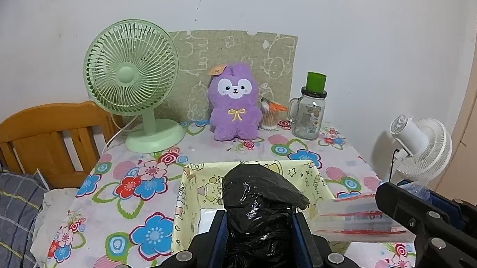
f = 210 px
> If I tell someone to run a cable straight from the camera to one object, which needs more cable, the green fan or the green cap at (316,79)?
the green cap
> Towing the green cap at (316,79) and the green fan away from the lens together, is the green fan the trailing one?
yes
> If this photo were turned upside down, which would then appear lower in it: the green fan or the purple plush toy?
the green fan
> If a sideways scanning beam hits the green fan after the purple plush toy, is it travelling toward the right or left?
left
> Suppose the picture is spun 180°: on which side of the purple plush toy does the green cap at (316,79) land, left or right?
left
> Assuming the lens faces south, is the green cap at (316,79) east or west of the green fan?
west
